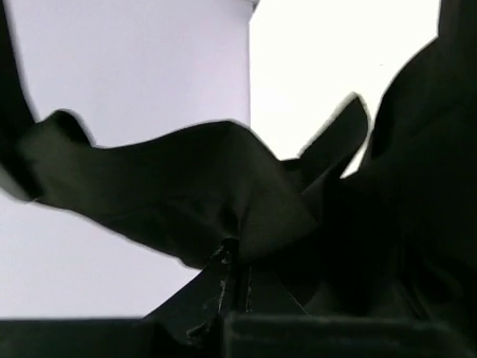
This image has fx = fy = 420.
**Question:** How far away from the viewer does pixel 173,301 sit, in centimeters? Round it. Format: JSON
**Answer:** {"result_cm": 9}

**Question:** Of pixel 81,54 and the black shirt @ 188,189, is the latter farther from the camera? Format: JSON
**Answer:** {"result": false}

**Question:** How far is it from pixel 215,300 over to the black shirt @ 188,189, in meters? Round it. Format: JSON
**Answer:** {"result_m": 0.05}

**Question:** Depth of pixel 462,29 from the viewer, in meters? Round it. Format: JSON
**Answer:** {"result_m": 0.23}

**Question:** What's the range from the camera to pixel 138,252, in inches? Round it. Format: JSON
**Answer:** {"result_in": 22}

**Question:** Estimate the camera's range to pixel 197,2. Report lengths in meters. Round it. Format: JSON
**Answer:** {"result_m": 0.69}

